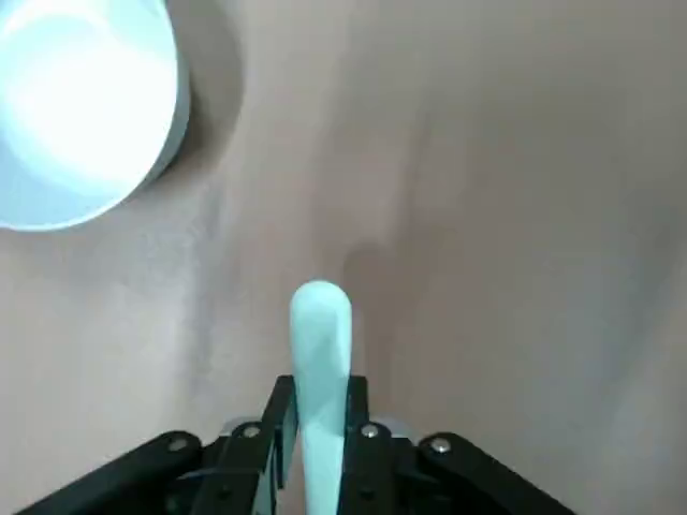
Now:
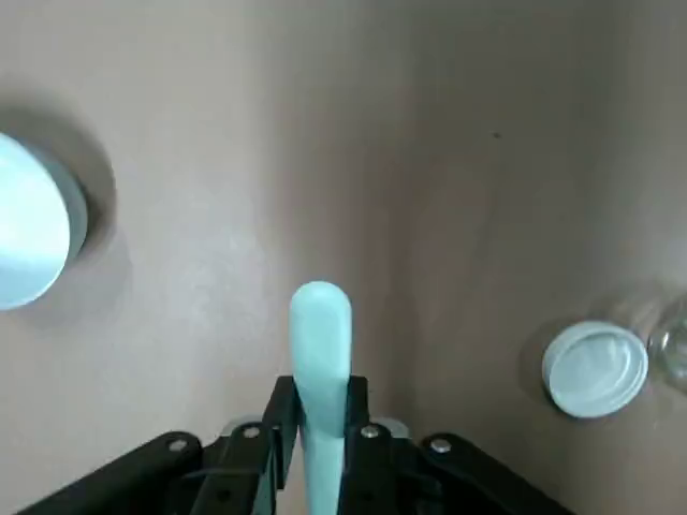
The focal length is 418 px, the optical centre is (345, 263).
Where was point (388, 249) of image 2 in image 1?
[582, 318]
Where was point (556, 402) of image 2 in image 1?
out of view
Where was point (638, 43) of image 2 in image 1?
out of view
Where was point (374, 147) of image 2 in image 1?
[615, 168]
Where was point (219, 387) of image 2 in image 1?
hidden
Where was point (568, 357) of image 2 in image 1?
out of view
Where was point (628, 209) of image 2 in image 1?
out of view
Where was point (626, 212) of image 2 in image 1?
out of view
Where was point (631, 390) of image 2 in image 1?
out of view
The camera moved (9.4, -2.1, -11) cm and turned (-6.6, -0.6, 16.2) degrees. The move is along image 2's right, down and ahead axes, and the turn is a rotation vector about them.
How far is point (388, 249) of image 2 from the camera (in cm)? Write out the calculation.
Same point in image 1: (582, 318)
Lens distortion: small
Corrected for the turn = (582, 318) rotated by (6.6, 0.6, -16.2) degrees = (587, 201)
Shift in x = 587 - 388 = 199 px
Pixels from centre = 587 - 345 = 242 px
Depth = (focal length * move right - pixels from centre * move ahead) / shift = (418 * 9.4 - 242 * (-11)) / 199 = (3929.2 - (-2662)) / 199 = 6591.2 / 199 = 33.1 cm
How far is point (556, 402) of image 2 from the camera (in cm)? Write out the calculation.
Same point in image 1: out of view, so can't triangulate
Estimated depth: about 35.9 cm
